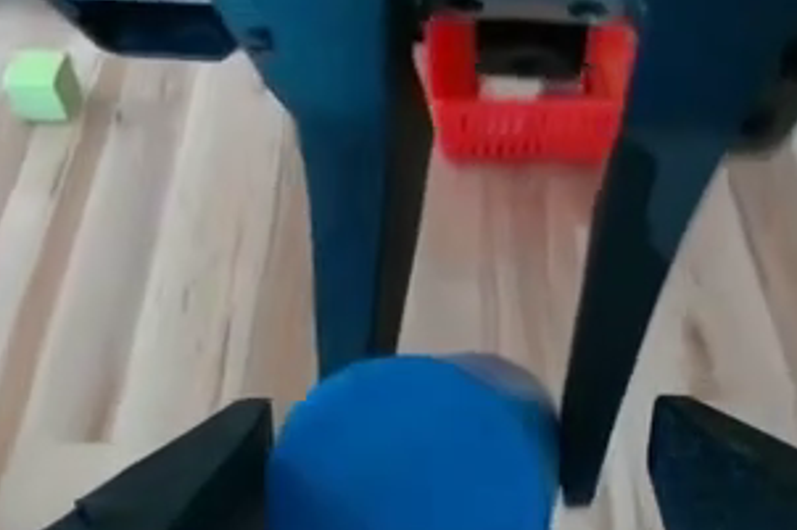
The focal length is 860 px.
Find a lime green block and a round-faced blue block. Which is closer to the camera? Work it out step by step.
Lime green block: pixel (40, 85), depth ≈ 48.8 cm
Round-faced blue block: pixel (410, 468), depth ≈ 9.3 cm
Compare the depths: 9.3 < 48.8
Answer: round-faced blue block
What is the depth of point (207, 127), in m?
0.509
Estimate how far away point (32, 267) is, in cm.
44.7
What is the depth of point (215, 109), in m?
0.519
